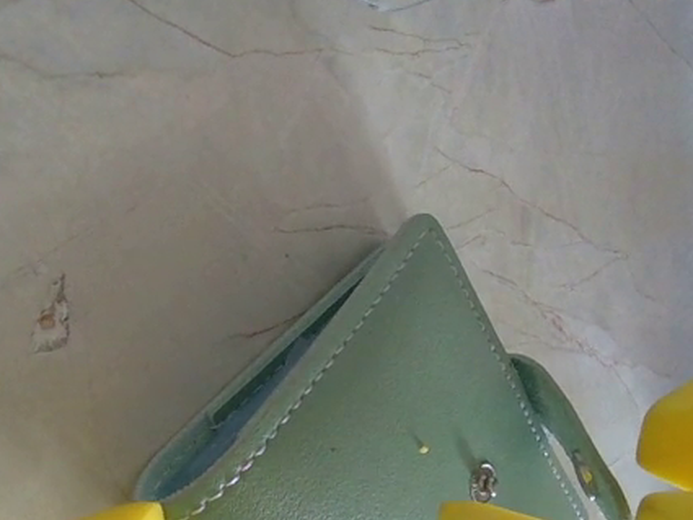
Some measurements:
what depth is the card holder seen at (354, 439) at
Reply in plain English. Measured from the camera, the card holder seen at (354, 439) is 10.6 cm away.
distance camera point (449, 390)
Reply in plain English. The camera sees point (449, 390) at a depth of 12.4 cm.
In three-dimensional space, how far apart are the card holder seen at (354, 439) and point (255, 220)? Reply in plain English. The card holder seen at (354, 439) and point (255, 220) are 4.2 cm apart.
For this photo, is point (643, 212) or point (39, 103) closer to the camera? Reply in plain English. Comparing how far point (643, 212) and point (39, 103) are from the camera, the nearer is point (39, 103).
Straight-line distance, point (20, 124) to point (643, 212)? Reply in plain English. Straight-line distance, point (20, 124) to point (643, 212): 20.7 cm.
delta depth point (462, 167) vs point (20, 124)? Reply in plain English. Subtracting the depth of point (20, 124) from that of point (462, 167) gives 7.2 cm.
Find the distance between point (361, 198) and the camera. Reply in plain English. The range from the camera to point (361, 198) is 13.5 cm.
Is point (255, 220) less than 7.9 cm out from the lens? Nope
